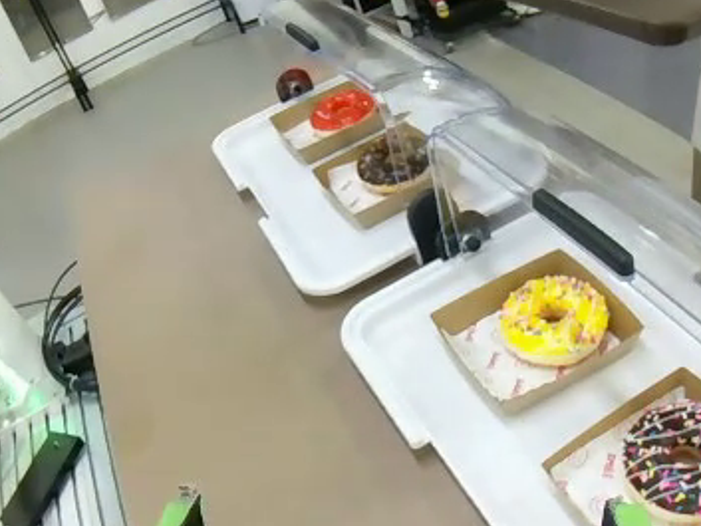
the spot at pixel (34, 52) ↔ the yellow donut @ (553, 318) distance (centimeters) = 413.9
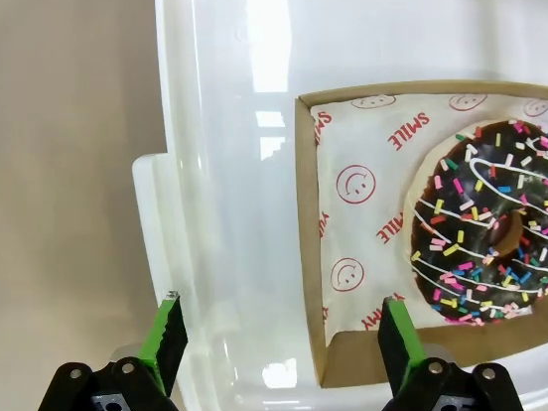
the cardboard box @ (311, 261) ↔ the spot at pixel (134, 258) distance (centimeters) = 9.5
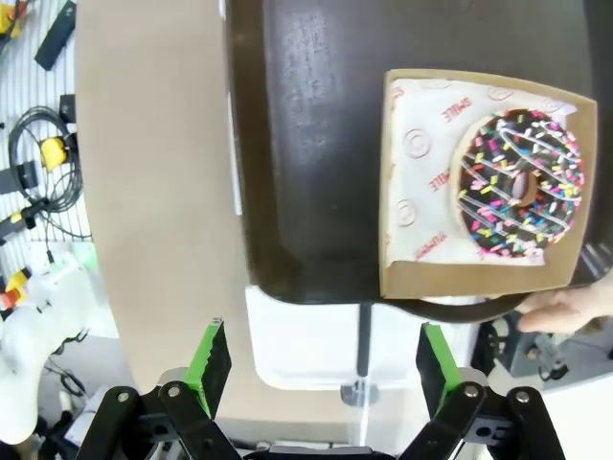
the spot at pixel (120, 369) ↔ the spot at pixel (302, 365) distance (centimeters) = 176.3
